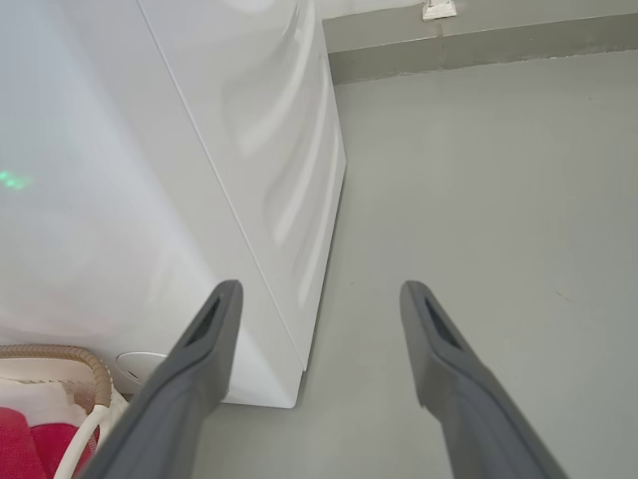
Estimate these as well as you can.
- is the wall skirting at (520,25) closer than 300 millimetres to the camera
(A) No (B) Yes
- A
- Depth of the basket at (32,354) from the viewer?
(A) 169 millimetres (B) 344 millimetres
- B
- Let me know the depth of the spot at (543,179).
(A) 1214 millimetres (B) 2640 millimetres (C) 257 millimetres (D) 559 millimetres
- D
